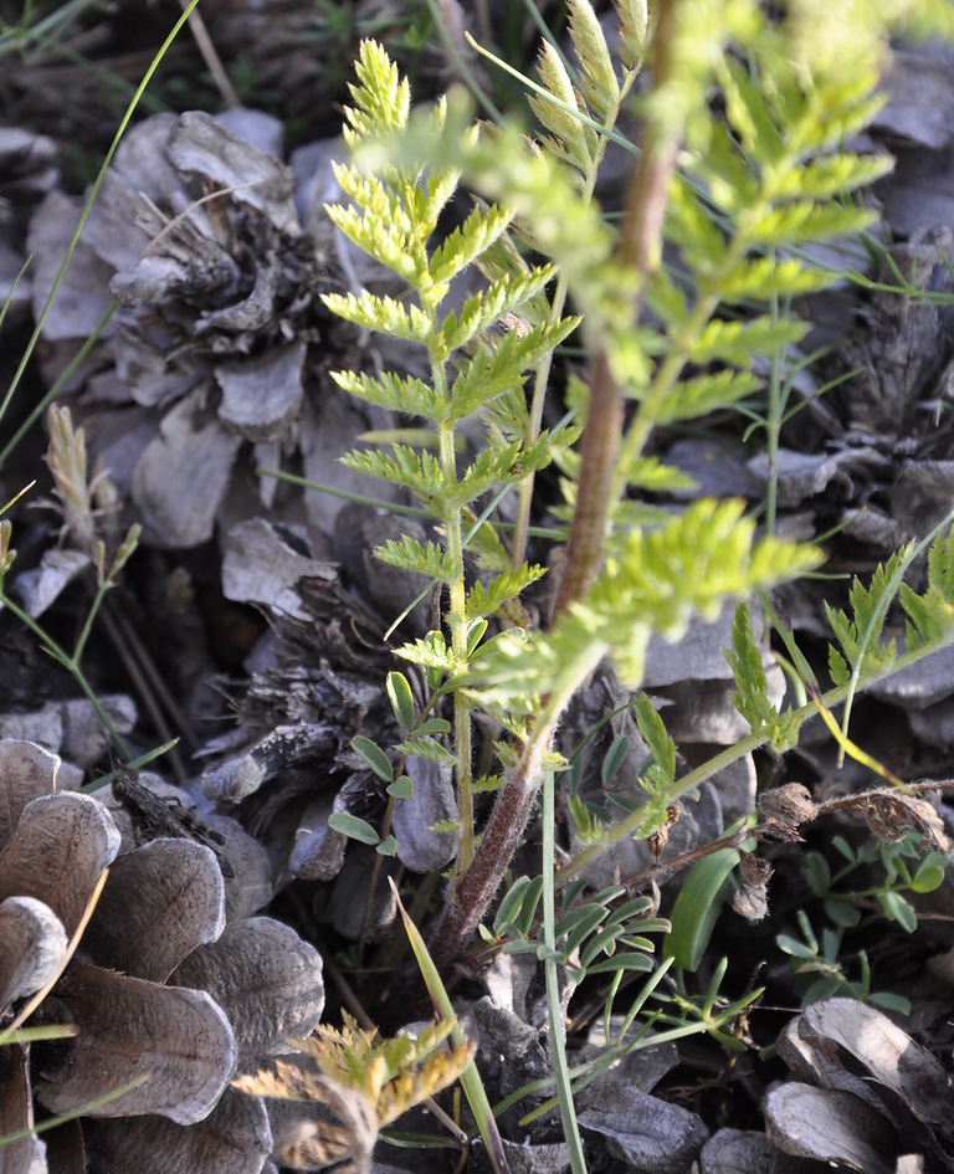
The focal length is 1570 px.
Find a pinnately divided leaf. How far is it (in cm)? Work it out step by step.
Pixel: (863, 626)
Edges: (845, 683), (893, 554)
Apparent span = sqrt((893 - 845)**2 + (683 - 554)**2) = 138 px
Physical span ~ 2.2 cm
Depth = focal length * physical span / apparent span = 1570 * 2.2 / 138 = 25.0 cm
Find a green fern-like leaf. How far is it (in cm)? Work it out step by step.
Pixel: (757, 687)
Edges: (735, 610), (780, 753)
Apparent span = sqrt((780 - 735)**2 + (753 - 610)**2) = 150 px
Physical span ~ 2.4 cm
Depth = focal length * physical span / apparent span = 1570 * 2.4 / 150 = 25.1 cm
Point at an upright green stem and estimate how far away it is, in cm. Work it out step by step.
Pixel: (548, 360)
Edges: (514, 565), (630, 70)
Apparent span = sqrt((630 - 514)**2 + (565 - 70)**2) = 508 px
Physical span ~ 8.9 cm
Depth = focal length * physical span / apparent span = 1570 * 8.9 / 508 = 27.5 cm
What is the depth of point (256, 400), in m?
0.34
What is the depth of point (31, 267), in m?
0.37
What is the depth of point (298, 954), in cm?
26.2
